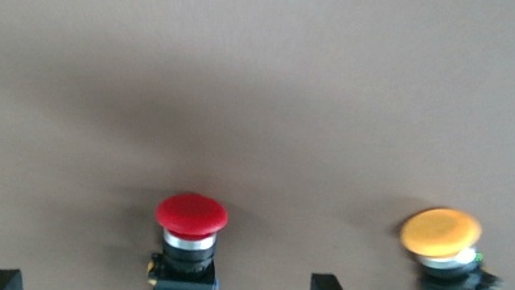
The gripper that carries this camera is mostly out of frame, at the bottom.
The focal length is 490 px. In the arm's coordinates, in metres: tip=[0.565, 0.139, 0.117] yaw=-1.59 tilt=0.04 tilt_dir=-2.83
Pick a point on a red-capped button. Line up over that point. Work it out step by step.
Red-capped button: at (190, 213)
Spot straight below the gripper: (179, 181)
Offset right in the picture ≈ 0.006 m
Offset up in the picture ≈ -0.013 m
Picture right, in the arm's axes = (cos(yaw), sin(yaw)) = (cos(-1.59), sin(-1.59)) = (-0.019, -1.000)
Picture up, in the arm's axes = (-sin(yaw), cos(yaw)) = (1.000, -0.019)
Move = offset right * picture right + offset up * picture up = 0.006 * (-0.019, -1.000) + (-0.013) * (1.000, -0.019) = (-0.013, -0.006) m
New position = tip + move = (0.565, 0.139) + (-0.013, -0.006) = (0.552, 0.133) m
Distance to move = sqrt((-0.013)^2 + (-0.006)^2) = 0.014 m
Lined up before the move (within 0.02 m)? 0.014 < 0.02, so yes
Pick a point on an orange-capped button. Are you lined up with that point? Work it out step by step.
Orange-capped button: at (440, 234)
Spot straight below the gripper: (179, 181)
Offset right in the picture ≈ 0.143 m
Offset up in the picture ≈ -0.026 m
Picture right, in the arm's axes = (cos(yaw), sin(yaw)) = (cos(-1.59), sin(-1.59)) = (-0.019, -1.000)
Picture up, in the arm's axes = (-sin(yaw), cos(yaw)) = (1.000, -0.019)
Move = offset right * picture right + offset up * picture up = 0.143 * (-0.019, -1.000) + (-0.026) * (1.000, -0.019) = (-0.029, -0.143) m
New position = tip + move = (0.565, 0.139) + (-0.029, -0.143) = (0.536, -0.004) m
Distance to move = sqrt((-0.029)^2 + (-0.143)^2) = 0.146 m
Lined up (within 0.02 m)? 0.146 >= 0.02, so no
